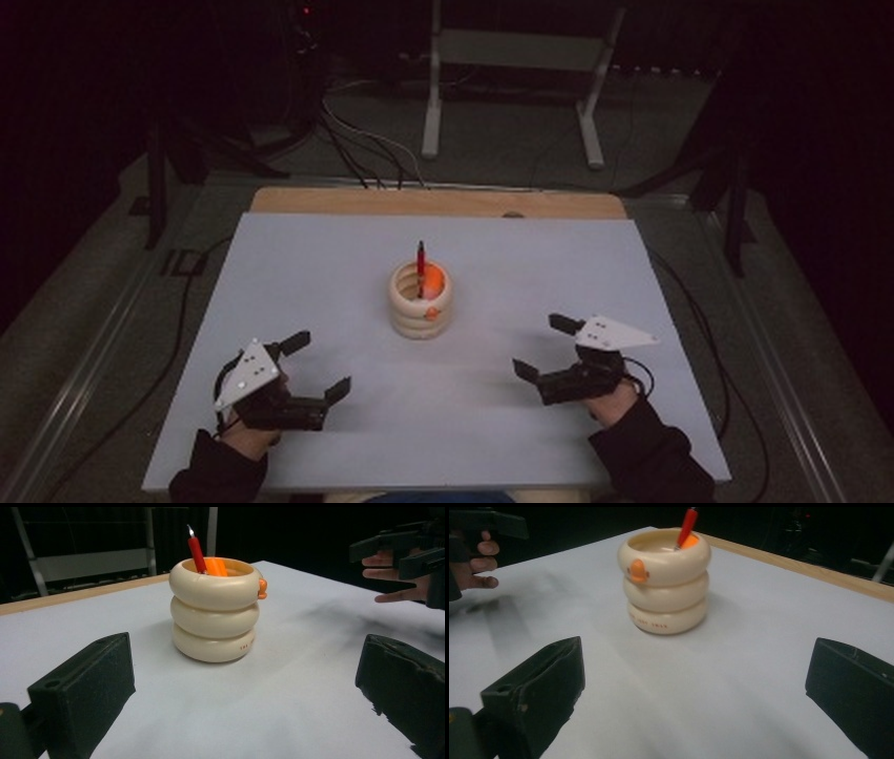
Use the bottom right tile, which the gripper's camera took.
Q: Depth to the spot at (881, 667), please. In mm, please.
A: 65 mm
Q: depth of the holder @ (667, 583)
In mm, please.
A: 225 mm
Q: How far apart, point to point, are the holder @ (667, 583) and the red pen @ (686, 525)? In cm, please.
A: 7.9 cm
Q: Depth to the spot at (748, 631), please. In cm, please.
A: 27.3 cm
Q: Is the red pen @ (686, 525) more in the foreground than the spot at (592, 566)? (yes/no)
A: yes
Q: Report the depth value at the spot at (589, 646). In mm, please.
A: 267 mm
